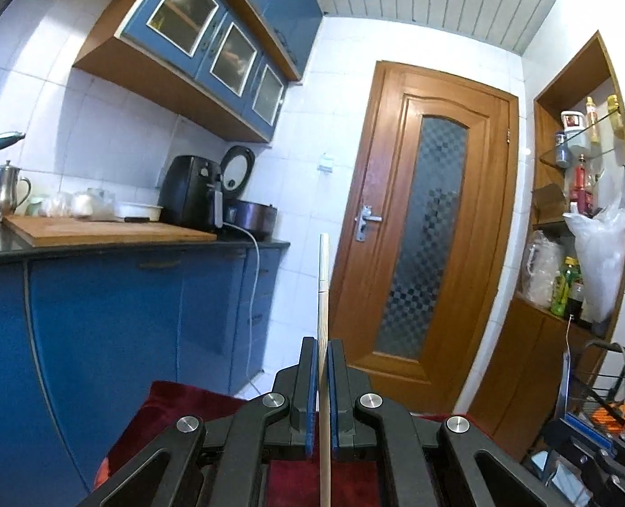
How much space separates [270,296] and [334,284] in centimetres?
34.7

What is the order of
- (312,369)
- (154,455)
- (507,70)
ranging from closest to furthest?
(154,455), (312,369), (507,70)

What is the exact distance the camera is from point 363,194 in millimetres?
1352

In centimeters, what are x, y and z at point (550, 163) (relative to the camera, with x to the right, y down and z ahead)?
(117.8, -48.6, 95.5)

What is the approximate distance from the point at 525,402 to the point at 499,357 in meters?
0.351

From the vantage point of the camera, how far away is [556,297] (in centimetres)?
78.6

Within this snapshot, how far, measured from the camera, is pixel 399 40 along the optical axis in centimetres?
127.4

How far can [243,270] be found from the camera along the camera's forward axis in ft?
3.616

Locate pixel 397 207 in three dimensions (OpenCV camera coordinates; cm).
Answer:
(41.8, -22.9, 131.4)

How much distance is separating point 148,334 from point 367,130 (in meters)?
1.327

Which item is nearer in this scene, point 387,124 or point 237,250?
point 237,250

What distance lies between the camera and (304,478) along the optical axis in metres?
0.253

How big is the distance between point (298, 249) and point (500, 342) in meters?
1.142

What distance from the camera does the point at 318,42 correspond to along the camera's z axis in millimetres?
1395

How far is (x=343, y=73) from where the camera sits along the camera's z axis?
1368mm

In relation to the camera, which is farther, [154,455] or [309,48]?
[309,48]

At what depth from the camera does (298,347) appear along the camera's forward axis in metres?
1.492

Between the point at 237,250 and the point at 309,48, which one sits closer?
the point at 237,250

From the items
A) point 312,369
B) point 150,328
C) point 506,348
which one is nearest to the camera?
point 312,369

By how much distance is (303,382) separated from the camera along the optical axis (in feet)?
0.295

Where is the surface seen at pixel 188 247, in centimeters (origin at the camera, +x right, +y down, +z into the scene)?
(-34.7, -2.0, 72.7)

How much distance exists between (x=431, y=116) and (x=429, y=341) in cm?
119.8

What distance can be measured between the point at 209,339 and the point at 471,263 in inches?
49.02
